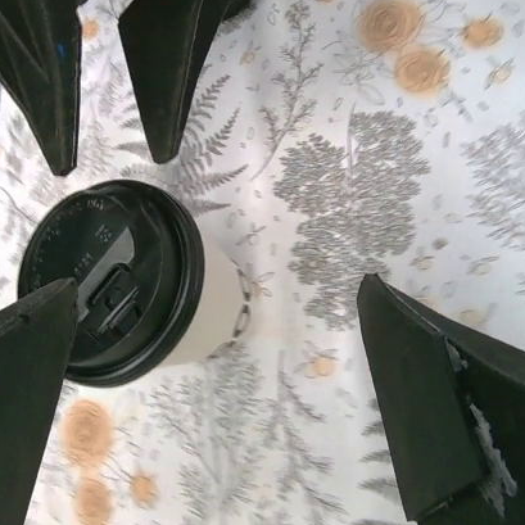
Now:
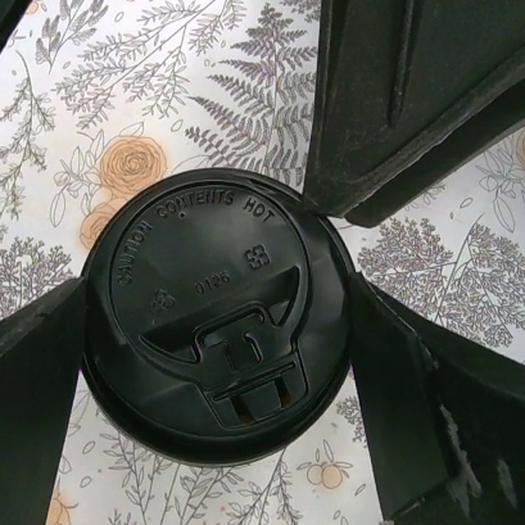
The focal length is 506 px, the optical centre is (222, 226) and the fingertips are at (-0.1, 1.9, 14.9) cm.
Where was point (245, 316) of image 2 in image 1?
[113, 275]
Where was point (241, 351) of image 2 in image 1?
[113, 297]
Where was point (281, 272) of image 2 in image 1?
[122, 236]
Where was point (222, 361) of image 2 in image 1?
[102, 309]
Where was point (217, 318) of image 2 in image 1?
[96, 285]
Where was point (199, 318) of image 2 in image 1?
[85, 290]
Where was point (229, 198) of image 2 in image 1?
[79, 207]
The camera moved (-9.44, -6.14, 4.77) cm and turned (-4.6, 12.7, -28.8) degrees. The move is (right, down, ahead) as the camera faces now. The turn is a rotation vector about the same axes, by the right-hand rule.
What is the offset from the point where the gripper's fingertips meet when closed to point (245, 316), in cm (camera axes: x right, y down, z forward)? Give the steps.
In image 1: (113, 275)
Lens distortion: small
With the camera's turn undone = (113, 275) rotated by (4.6, -12.7, 28.8) degrees = (-8, 146)
Disparity in x = -8 - 245 = -253 px
Pixels from centre = -8 - 222 = -230 px
Depth = (focal length * move right - pixels from centre * move ahead) / disparity = (506 * (-9.44) - (-230) * 4.77) / (-253) = (-4776.64 - (-1097.1)) / (-253) = -3679.54 / (-253) = 14.5 cm
Right of the camera = (x - centre x) * depth / focal length = (245 - 222) * 14.5 / 506 = 0.7 cm
Down from the camera = (y - centre y) * depth / focal length = (316 - 226) * 14.5 / 506 = 2.6 cm
From the fingertips = (right, down, depth) - fingertips = (0.7, 2.6, 14.5) - (-0.1, 1.9, 14.9) = (0.8, 0.7, -0.4) cm
Would the fingertips close on that exact spot? yes
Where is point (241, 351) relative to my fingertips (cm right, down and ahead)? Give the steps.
In image 1: (113, 297)
Lens distortion: small
With the camera's turn undone = (113, 297) rotated by (4.6, -12.7, 28.8) degrees = (-20, 167)
Disparity in x = -20 - 241 = -261 px
Pixels from centre = -20 - 222 = -242 px
Depth = (focal length * move right - pixels from centre * move ahead) / disparity = (506 * (-9.44) - (-242) * 4.77) / (-261) = (-4776.64 - (-1154.34)) / (-261) = -3622.3 / (-261) = 13.9 cm
Right of the camera = (x - centre x) * depth / focal length = (241 - 222) * 13.9 / 506 = 0.5 cm
Down from the camera = (y - centre y) * depth / focal length = (351 - 226) * 13.9 / 506 = 3.4 cm
From the fingertips = (right, down, depth) - fingertips = (0.5, 3.4, 13.9) - (-0.1, 1.9, 14.9) = (0.6, 1.5, -1.0) cm
Would the fingertips close on that exact spot? yes
